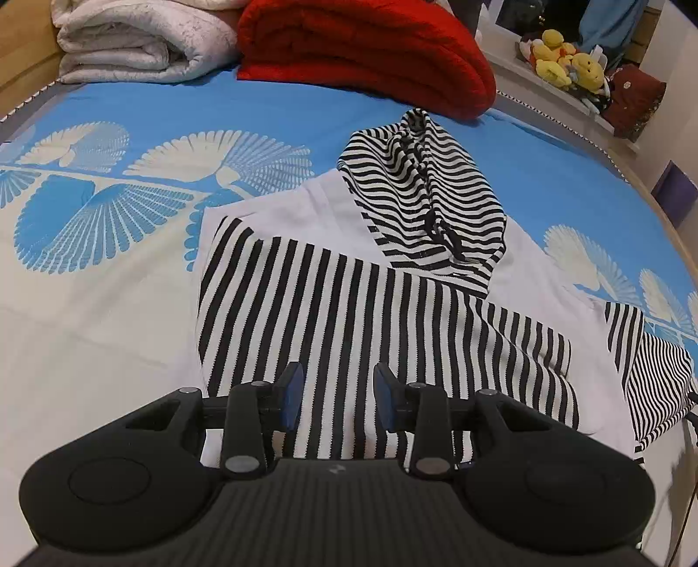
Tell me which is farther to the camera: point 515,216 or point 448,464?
point 515,216

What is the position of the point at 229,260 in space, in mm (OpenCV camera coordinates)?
(-102, -28, 286)

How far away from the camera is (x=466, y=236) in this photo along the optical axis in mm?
369

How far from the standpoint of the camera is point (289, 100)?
0.533 m

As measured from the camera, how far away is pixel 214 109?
0.477m

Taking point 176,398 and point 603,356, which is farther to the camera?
point 603,356

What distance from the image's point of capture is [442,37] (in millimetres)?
462

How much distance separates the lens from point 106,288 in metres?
0.248

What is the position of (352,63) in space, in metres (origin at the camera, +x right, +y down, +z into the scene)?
(0.028, -0.476, 0.554)

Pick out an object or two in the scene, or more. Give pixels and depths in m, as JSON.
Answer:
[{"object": "red blanket", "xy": [366, 52], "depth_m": 0.522}, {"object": "blue-and-cream bedspread", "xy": [109, 305], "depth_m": 0.240}, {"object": "striped hoodie", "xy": [349, 297], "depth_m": 0.286}]

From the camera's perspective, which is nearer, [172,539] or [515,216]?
[172,539]

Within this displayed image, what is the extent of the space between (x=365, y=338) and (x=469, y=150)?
479 millimetres

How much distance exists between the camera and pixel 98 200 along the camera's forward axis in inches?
12.16

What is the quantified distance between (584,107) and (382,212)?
1.232m

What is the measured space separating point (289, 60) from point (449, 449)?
0.733 m

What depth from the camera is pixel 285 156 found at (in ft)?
1.358

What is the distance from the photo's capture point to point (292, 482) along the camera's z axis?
0.054 m

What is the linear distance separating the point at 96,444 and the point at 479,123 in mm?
849
